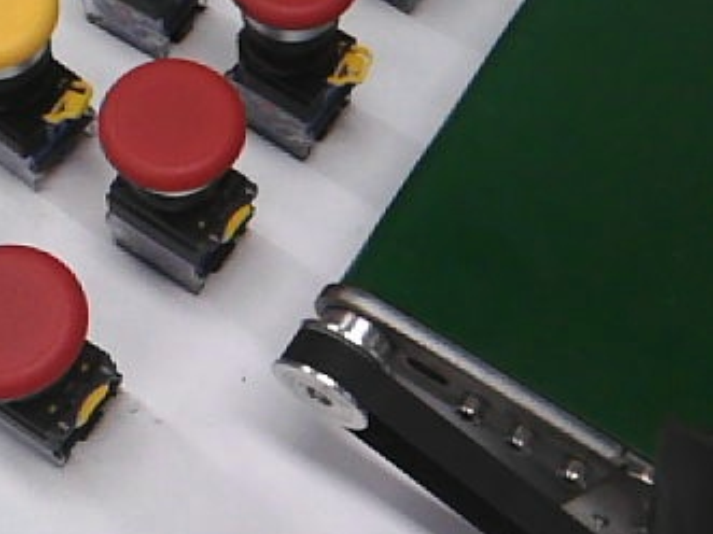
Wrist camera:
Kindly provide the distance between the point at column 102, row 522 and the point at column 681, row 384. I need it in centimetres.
Roughly 16.2 cm.
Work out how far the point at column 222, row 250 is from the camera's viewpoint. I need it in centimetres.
Approximately 31.8 cm.
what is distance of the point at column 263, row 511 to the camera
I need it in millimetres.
Roughly 306 mm.
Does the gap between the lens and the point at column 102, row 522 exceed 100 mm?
yes
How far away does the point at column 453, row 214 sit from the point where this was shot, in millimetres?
272 mm from the camera.
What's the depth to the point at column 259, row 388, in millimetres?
Somewhere near 320 mm.
